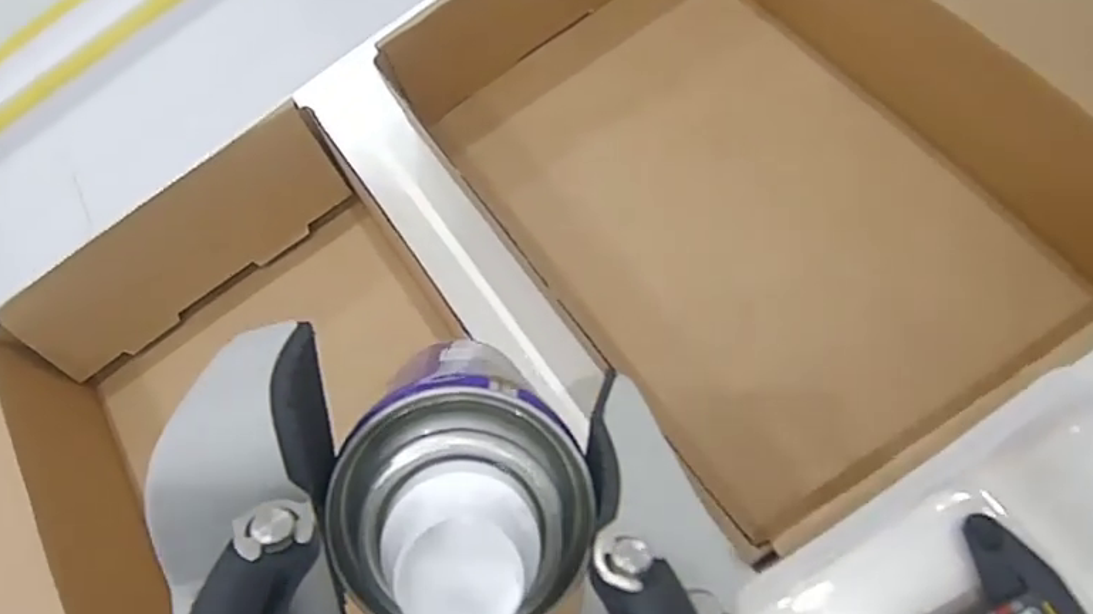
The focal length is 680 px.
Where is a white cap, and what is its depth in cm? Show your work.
Pixel: (461, 532)
Endpoints: (385, 519), (529, 583)
Size in the image = sqrt((529 - 385)^2 + (583 - 519)^2) = 158 px
True size ≈ 2.4 cm
Distance from the camera = focal length * true size / size in the image = 680 * 2.4 / 158 = 10.3 cm
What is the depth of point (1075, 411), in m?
0.284
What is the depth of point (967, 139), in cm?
31.4
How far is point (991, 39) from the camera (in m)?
0.276
